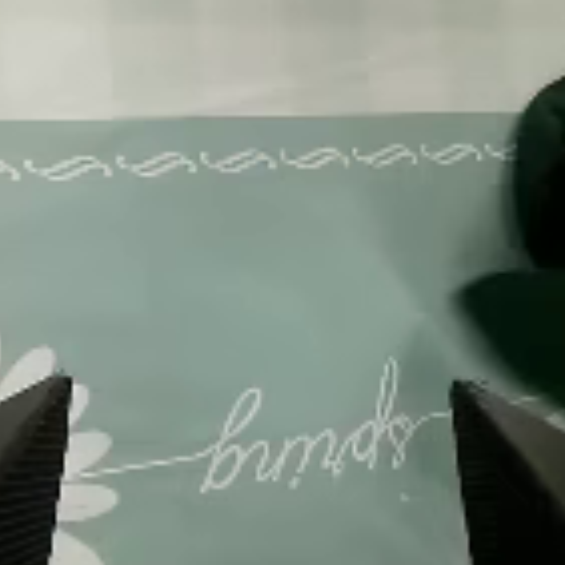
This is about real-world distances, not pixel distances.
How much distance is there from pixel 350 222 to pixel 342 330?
0.046 metres

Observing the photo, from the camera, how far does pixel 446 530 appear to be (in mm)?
409

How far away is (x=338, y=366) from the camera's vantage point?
39.6cm

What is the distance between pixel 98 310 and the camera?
0.357 m

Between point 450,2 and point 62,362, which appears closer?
point 62,362

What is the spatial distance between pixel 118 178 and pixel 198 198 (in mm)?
33

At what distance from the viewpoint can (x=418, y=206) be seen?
420 millimetres

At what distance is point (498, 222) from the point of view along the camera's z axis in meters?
0.437

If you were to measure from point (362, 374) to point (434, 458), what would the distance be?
0.162 ft

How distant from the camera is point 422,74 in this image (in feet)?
1.405

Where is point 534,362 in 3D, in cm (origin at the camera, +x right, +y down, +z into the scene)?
(10.8, 3.4, 41.4)

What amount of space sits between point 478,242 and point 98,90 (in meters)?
0.180

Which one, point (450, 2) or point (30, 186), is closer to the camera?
point (30, 186)

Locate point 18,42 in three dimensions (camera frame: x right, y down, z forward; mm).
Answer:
(-98, -89, 354)

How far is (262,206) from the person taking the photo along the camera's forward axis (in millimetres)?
389

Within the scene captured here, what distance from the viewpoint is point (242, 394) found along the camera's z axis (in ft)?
1.239

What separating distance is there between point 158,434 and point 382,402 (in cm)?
9.7

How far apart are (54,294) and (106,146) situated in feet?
0.197

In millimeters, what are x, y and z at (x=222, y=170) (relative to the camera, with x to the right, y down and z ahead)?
(-24, -45, 383)

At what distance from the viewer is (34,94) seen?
35.5 cm
